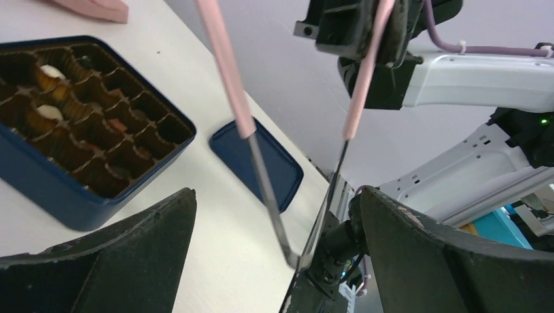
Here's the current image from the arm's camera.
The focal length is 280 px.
Pushing the brown gridded insert from its left side in the image, would it travel toward the middle or the edge of the photo?
(A) the middle
(B) the edge
(A)
To fix the centring error on the brown gridded insert, should the camera be rotated right or left?
(A) right
(B) left
(B)
Suppose a robot must pull the blue box at (49, 184), not push it, so it lines up with the image centre. Which side of the blue box at (49, 184) should the gripper hold, left or right?
(A) right
(B) left
(A)
